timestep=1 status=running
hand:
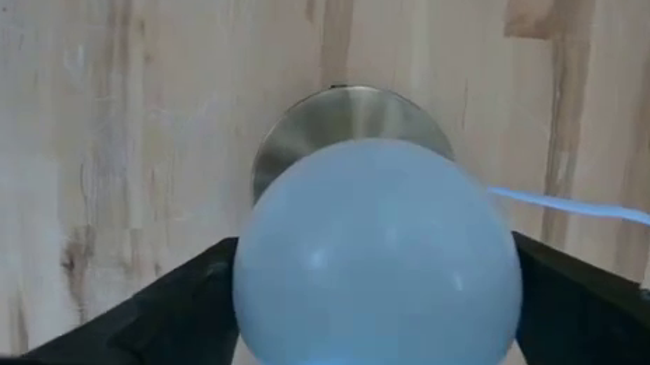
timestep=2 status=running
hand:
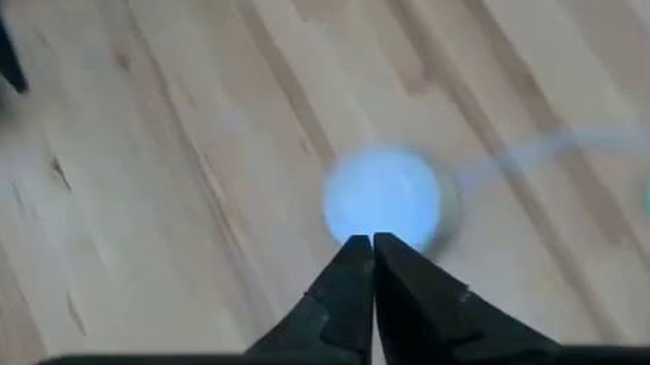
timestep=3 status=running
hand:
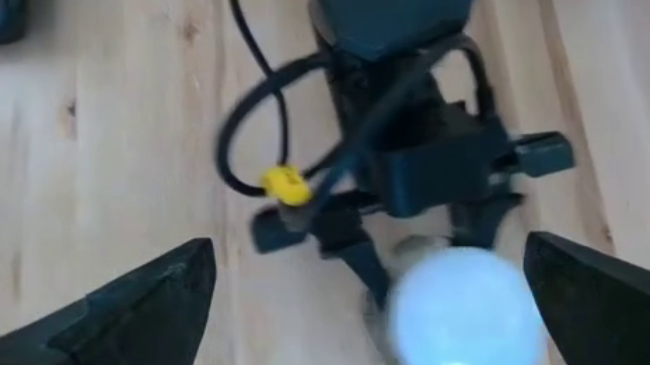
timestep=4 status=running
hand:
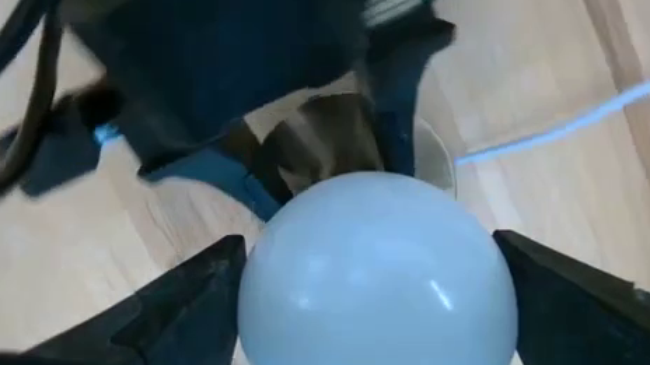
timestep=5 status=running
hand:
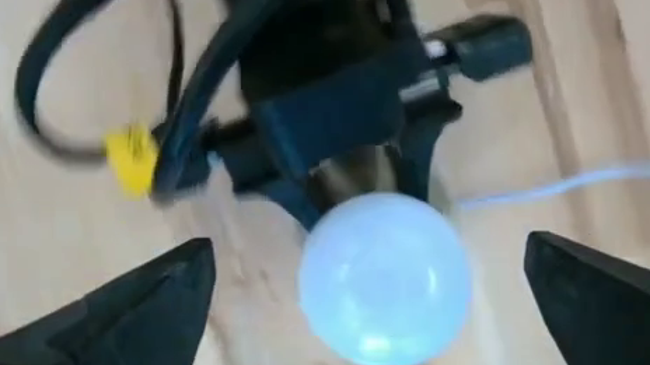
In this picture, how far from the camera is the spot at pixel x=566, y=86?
Around 279 mm.

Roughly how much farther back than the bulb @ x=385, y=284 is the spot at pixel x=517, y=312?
Around 127 mm.

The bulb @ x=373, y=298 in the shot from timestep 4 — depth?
Around 83 mm.

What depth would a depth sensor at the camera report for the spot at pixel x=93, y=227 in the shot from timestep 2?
Around 417 mm.

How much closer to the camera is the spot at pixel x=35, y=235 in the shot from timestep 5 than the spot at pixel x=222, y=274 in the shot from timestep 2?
85 mm.

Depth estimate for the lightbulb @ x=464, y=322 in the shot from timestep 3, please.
Around 171 mm.

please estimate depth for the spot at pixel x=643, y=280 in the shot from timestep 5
Around 77 mm.

